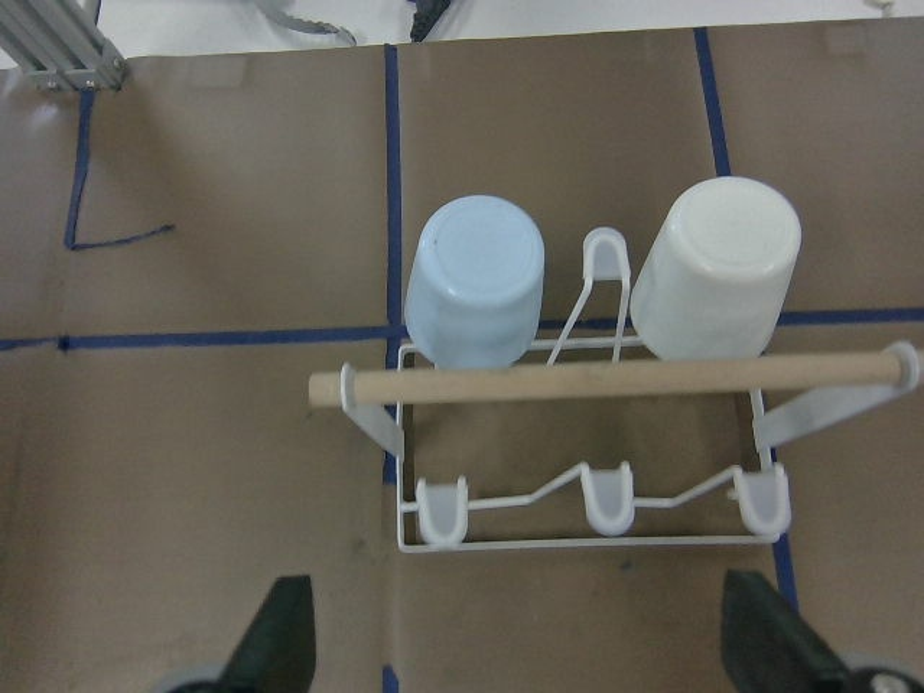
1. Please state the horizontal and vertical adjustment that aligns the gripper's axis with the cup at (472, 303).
The in-plane displacement from the gripper axis to the cup at (472, 303) amounts to 9 millimeters left and 65 millimeters up.
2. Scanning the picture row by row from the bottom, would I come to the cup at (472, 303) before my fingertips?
No.
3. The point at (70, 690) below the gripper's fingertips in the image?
Yes.
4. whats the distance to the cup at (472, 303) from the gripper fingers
The distance from the fingertips to the cup at (472, 303) is 153 millimeters.
